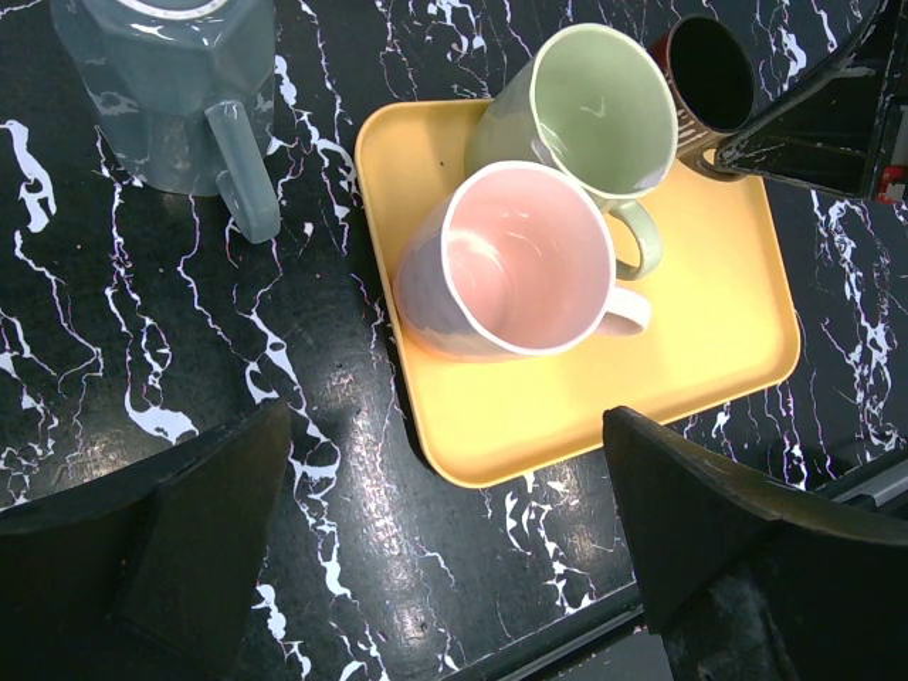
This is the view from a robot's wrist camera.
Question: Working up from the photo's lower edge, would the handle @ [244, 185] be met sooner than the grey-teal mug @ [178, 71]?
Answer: Yes

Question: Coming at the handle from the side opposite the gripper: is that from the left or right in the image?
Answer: Left

